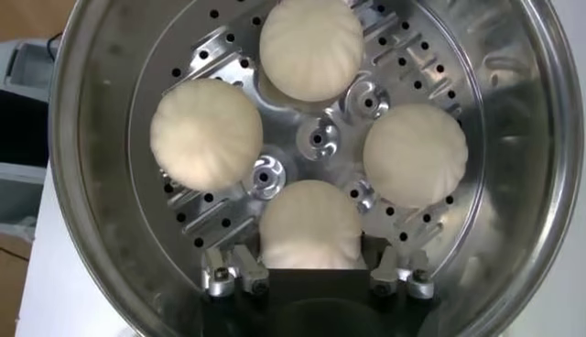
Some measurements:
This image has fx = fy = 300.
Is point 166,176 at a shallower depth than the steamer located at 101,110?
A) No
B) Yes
A)
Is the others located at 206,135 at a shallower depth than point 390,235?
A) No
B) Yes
B)
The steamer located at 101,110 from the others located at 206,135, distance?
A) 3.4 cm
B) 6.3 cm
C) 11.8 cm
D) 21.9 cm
B)
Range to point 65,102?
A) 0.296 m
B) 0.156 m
B)
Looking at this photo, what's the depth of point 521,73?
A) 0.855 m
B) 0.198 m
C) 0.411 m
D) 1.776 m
B)
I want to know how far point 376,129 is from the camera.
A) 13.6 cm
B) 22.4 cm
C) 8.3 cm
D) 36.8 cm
B)
